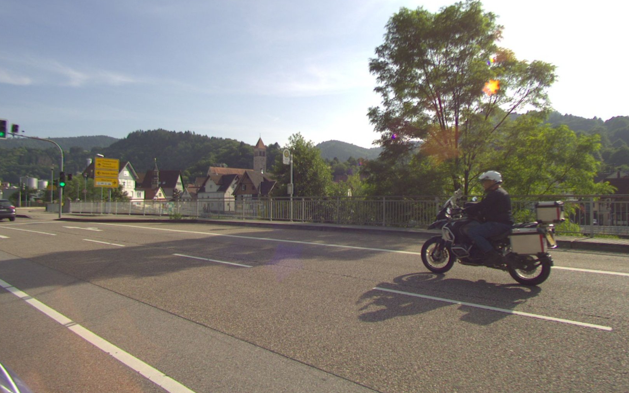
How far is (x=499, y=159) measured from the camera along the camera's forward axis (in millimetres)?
17575

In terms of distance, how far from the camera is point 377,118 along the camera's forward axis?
18921 millimetres

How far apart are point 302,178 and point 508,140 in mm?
12454

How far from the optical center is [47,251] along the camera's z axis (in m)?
11.0

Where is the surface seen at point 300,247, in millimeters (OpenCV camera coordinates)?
(-377, 1365, 10568)

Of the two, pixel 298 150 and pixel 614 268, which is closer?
pixel 614 268

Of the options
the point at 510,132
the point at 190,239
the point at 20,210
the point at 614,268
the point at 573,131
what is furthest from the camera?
the point at 20,210

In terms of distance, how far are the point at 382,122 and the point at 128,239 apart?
38.6 ft

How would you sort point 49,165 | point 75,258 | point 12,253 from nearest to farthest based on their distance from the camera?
point 75,258, point 12,253, point 49,165

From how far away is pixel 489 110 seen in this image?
2046 cm

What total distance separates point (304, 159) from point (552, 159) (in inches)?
638

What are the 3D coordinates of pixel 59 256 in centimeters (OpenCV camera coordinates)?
(-645, 148, 986)

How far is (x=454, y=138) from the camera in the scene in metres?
18.1

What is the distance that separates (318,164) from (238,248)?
15525mm

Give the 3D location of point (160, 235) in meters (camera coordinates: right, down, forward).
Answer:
(-5.82, 1.45, 14.73)

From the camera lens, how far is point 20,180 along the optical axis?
57815 millimetres

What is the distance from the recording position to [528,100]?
17824mm

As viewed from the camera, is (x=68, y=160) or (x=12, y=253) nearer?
(x=12, y=253)

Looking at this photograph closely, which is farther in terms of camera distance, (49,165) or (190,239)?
(49,165)

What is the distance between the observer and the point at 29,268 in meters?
8.33

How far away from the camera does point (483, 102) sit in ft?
60.8

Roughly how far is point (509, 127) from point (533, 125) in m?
2.82

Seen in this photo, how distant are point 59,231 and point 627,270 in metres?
19.8
